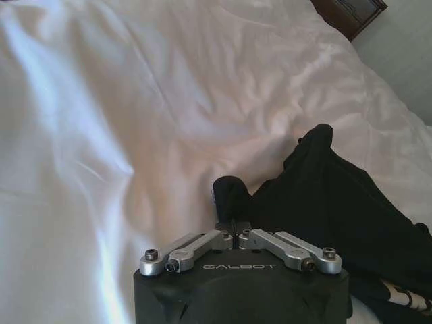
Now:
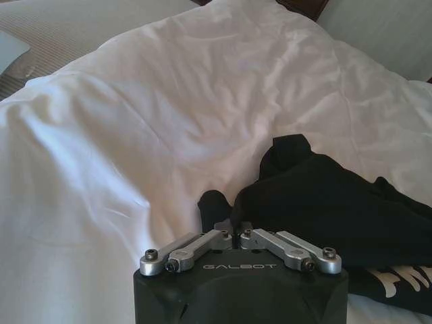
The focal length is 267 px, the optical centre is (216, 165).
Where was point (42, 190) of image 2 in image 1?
out of view
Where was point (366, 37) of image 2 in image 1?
[391, 73]
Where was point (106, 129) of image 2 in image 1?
[105, 69]
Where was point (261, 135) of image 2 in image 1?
[277, 132]
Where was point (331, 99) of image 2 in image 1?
[353, 118]
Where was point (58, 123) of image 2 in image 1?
[46, 41]
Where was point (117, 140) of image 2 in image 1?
[115, 86]
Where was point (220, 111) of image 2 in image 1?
[239, 94]
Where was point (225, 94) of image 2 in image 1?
[248, 79]
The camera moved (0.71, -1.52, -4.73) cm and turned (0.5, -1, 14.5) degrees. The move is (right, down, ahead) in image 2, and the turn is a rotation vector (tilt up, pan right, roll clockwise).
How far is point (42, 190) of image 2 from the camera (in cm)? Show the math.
Same point in image 1: out of view, so can't triangulate
Depth by eye ≈ 20.1 cm
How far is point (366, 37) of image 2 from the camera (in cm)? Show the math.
Same point in image 1: (391, 73)
Lens distortion: small
Corrected for the turn = (391, 73) rotated by (-0.5, 1, -14.5) degrees = (368, 33)
Parallax in y = 33 − 37 = -4 px, too small to triangulate
Depth by eye ≈ 289.5 cm
